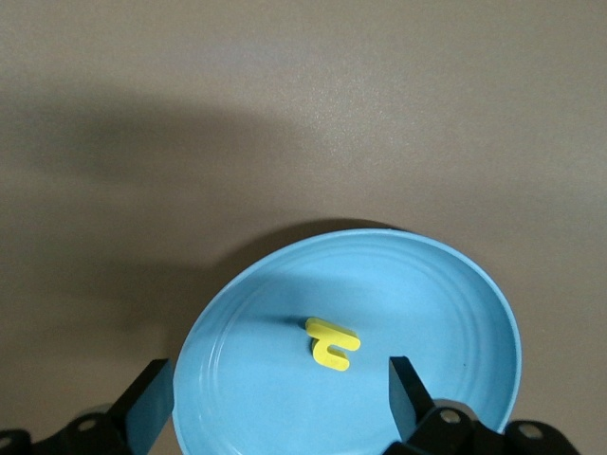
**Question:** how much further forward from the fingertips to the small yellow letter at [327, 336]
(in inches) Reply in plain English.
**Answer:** 1.5 in.

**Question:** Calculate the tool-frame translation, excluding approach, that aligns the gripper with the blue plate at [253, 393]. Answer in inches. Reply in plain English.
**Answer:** The gripper should go 0.8 in to the left and 1.7 in down.

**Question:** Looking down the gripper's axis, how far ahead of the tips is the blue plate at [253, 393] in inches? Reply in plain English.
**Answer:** Around 1.8 in to go.

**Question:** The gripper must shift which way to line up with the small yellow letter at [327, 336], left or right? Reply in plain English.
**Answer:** My answer: right.

